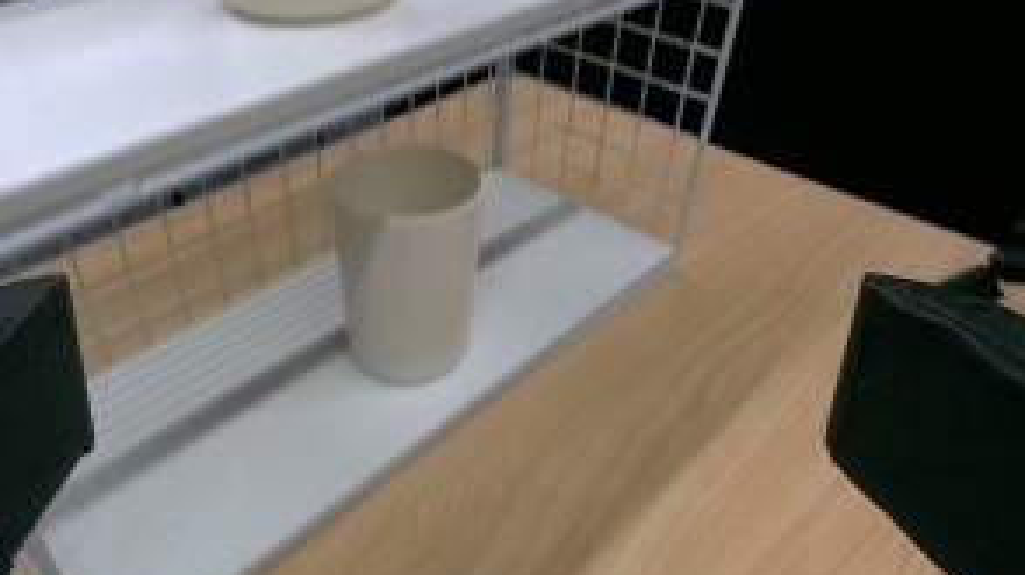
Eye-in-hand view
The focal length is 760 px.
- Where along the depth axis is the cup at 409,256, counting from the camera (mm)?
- 336 millimeters
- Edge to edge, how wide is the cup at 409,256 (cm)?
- 6.4 centimeters
